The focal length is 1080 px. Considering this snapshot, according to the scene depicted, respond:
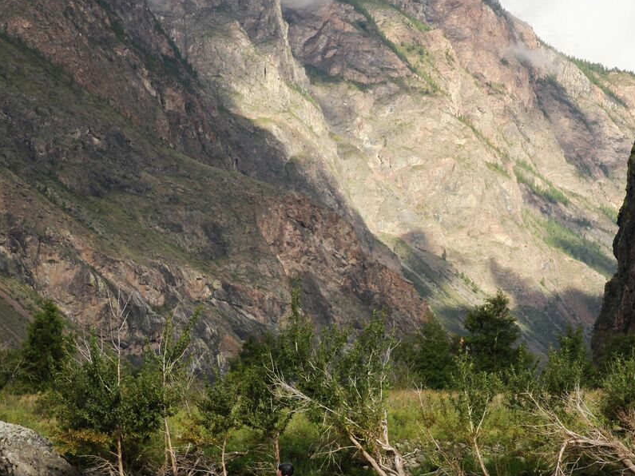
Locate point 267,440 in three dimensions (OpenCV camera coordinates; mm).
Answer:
(-2337, 9400, 49484)

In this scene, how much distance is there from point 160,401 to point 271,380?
5027mm

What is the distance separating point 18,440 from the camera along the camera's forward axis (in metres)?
46.0

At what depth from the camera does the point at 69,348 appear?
56.2 metres

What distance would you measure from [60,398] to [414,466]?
16.8 metres

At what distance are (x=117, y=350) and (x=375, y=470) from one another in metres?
12.7

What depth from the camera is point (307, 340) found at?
1944 inches

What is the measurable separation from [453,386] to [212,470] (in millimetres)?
16291

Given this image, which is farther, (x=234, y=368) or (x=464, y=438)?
(x=234, y=368)

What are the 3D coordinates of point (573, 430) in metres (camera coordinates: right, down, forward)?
(10.15, 7.65, 42.59)

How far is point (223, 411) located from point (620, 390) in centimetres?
1684

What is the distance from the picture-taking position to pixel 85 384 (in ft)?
158

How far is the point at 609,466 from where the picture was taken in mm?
43335

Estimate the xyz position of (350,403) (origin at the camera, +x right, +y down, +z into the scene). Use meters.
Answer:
(1.40, 7.15, 46.05)

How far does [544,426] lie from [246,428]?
1648cm

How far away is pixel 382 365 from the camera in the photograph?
4734 cm

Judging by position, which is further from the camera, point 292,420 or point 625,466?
point 292,420

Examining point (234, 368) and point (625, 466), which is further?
point (234, 368)

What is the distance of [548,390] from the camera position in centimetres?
4621

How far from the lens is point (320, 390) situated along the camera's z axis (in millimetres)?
46593

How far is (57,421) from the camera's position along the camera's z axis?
1989 inches
